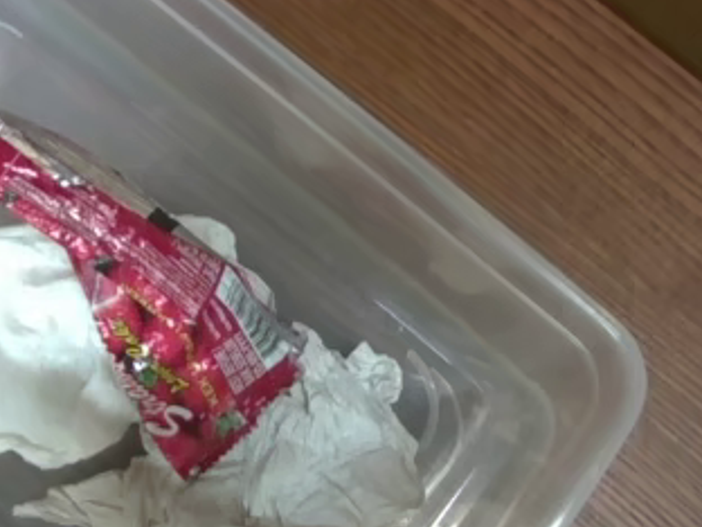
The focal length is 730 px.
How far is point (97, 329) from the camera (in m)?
0.261
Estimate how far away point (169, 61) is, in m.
0.287
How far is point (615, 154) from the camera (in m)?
0.299
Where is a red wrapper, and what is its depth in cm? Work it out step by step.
Position in the image: (196, 341)
Opposite edges: (24, 125), (251, 427)
Size in pixels = √((251 - 24)² + (427 - 125)²) = 378 px
True size ≈ 12.8 cm
Depth = focal length × true size / size in pixels = 730 × 12.8 / 378 = 24.7 cm
